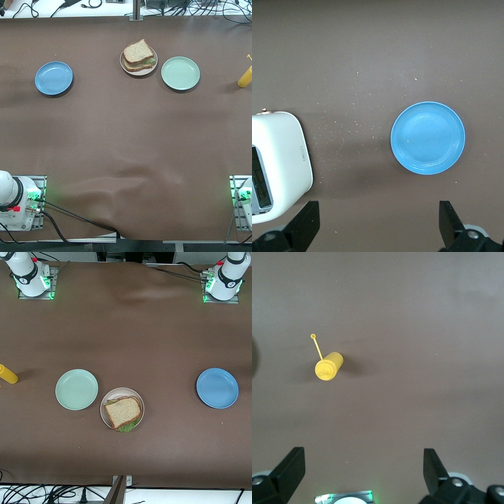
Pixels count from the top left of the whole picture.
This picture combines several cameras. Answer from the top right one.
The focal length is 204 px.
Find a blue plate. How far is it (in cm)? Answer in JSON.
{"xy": [427, 137], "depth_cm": 55.4}
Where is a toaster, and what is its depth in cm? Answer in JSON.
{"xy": [262, 165], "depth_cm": 39.7}
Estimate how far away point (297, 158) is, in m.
0.486
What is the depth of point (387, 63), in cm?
53.4
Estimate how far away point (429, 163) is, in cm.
56.2
